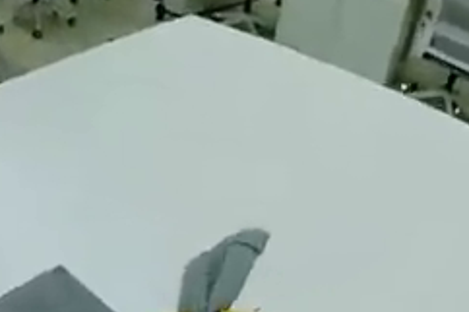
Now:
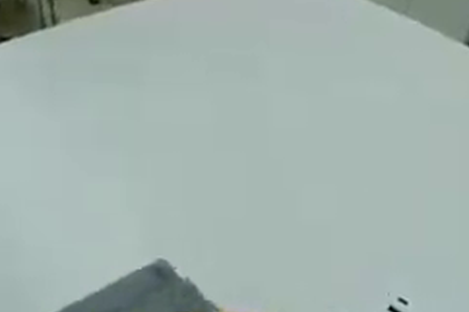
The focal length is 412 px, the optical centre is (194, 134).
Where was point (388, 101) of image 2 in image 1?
[255, 137]
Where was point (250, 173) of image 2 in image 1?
[128, 204]
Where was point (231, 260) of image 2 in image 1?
[107, 265]
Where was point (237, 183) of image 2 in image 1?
[117, 211]
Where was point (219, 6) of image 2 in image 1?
[126, 60]
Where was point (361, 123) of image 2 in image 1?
[224, 158]
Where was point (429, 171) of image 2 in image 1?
[277, 194]
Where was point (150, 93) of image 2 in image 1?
[61, 146]
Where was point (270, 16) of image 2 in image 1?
[168, 67]
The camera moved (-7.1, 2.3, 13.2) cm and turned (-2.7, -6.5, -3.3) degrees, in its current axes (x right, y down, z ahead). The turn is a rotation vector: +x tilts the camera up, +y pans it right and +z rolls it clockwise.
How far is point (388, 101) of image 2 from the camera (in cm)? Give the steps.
In image 1: (255, 137)
Lens distortion: too large to triangulate
Depth by eye ~ 43.6 cm
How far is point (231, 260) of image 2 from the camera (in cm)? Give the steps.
In image 1: (107, 265)
Lens distortion: too large to triangulate
Depth by eye ~ 25.9 cm
